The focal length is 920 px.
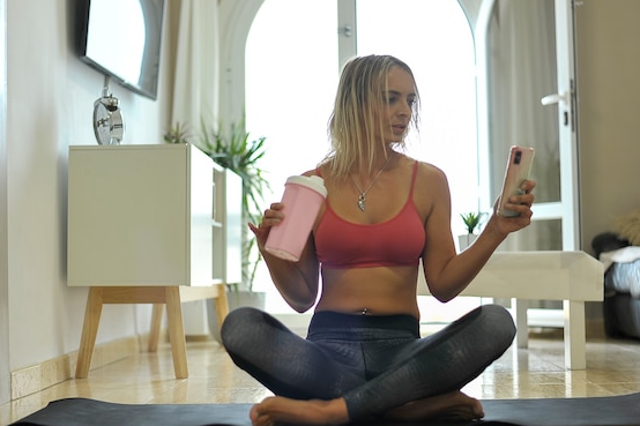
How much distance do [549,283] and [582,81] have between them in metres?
2.14

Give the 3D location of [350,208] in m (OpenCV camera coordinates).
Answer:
(0.07, -0.01, 2.17)

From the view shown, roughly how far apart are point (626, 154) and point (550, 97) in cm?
84

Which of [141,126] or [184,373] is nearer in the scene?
[184,373]

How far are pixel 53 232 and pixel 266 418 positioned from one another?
1.51 metres

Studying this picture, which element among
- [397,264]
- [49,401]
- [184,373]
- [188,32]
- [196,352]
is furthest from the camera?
[188,32]

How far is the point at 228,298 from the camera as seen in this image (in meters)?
4.72

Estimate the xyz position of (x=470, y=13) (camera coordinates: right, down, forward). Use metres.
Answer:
(0.88, -1.16, 5.36)

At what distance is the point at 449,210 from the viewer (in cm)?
221

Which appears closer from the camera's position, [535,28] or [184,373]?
[184,373]

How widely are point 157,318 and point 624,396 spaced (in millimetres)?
2368

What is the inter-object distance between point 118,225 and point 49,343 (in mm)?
458

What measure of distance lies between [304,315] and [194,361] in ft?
5.03

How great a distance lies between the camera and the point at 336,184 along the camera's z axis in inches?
87.8

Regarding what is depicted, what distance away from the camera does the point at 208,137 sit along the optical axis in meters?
5.01

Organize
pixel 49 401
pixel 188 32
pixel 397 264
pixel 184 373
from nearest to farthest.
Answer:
pixel 397 264 < pixel 49 401 < pixel 184 373 < pixel 188 32

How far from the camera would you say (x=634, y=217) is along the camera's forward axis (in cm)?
475

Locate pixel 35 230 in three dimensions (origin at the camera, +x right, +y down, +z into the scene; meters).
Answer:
(-0.91, 0.06, 2.93)

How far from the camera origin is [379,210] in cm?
215

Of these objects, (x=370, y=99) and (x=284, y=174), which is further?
(x=284, y=174)

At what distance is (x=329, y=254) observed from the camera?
6.96 ft

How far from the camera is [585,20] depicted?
16.7ft

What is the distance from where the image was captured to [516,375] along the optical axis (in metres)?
3.03
